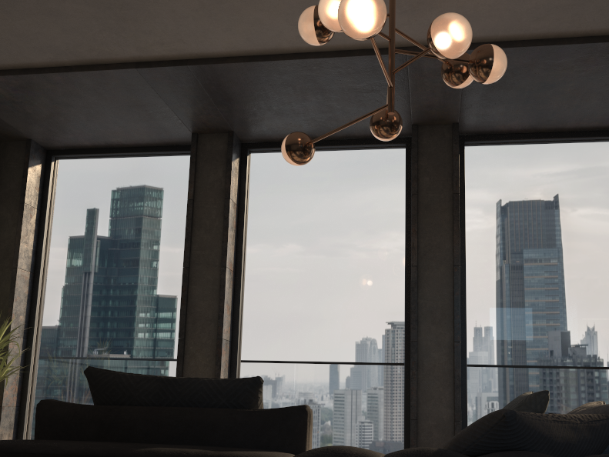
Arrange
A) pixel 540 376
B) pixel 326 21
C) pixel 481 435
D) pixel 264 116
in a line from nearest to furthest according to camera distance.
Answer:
1. pixel 481 435
2. pixel 326 21
3. pixel 540 376
4. pixel 264 116

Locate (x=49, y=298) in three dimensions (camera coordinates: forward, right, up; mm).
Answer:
(6236, -2329, -647)

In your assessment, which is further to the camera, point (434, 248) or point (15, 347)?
point (15, 347)

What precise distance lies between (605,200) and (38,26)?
444cm

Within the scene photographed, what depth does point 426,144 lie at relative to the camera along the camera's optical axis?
567 centimetres

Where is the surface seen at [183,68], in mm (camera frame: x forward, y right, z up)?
(4935, -854, 1124)

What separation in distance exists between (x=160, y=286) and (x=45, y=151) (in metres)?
1.77

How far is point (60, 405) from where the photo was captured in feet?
6.13

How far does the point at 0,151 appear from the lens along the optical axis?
641 centimetres

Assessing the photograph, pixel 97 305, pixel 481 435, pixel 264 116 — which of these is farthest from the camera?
pixel 97 305

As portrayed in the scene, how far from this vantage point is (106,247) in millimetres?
6262

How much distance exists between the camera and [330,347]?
18.5ft

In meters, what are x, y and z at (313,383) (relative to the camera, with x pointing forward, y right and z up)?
(5.60, 0.08, -1.30)

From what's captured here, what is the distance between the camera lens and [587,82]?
4897mm

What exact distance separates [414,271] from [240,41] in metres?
2.18

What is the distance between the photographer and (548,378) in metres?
5.27

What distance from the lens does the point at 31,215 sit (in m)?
6.29

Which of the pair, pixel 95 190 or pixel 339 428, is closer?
pixel 339 428

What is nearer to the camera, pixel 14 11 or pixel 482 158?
pixel 14 11

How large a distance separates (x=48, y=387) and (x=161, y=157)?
2.31m

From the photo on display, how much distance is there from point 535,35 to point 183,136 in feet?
10.2

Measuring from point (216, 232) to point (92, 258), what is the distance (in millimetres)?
1301

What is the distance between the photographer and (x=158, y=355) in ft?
19.4
